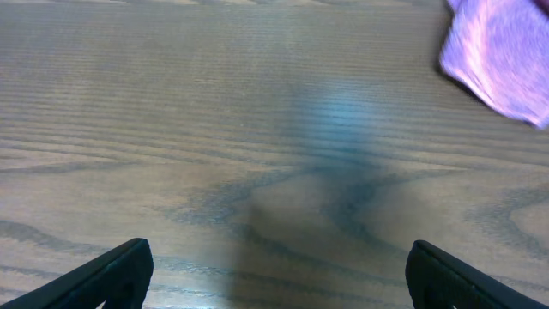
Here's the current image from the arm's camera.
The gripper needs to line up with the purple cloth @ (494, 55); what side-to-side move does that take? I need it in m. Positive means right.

0.194

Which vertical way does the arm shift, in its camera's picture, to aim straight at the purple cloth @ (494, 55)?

up

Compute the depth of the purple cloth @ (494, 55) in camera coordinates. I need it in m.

0.245

